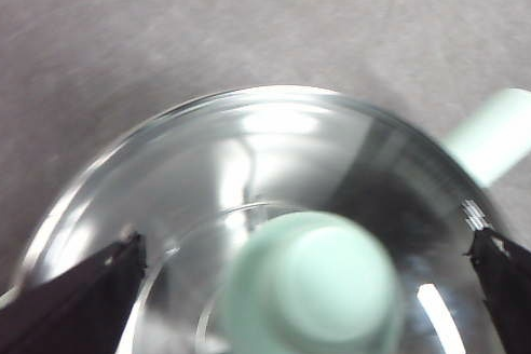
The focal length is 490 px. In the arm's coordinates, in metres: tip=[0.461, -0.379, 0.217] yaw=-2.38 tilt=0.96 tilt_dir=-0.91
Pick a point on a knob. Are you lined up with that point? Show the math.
Knob: at (314, 298)
Going straight down, the gripper lands at: (314, 245)
Offset right in the picture ≈ 0.000 m
Offset up in the picture ≈ -0.015 m
Picture right, in the arm's axes = (cos(yaw), sin(yaw)) = (cos(-2.38), sin(-2.38)) = (-0.724, -0.690)
Picture up, in the arm's axes = (-sin(yaw), cos(yaw)) = (0.690, -0.724)
Move = offset right × picture right + offset up × picture up = 0.000 × (-0.724, -0.690) + (-0.015) × (0.690, -0.724) = (-0.010, 0.011) m
Target = tip + move = (0.461, -0.379) + (-0.010, 0.011) = (0.451, -0.368) m
Distance to move = √((-0.010)² + 0.011²) = 0.015 m
Lined up (within 0.02 m)? 0.015 < 0.02, so yes
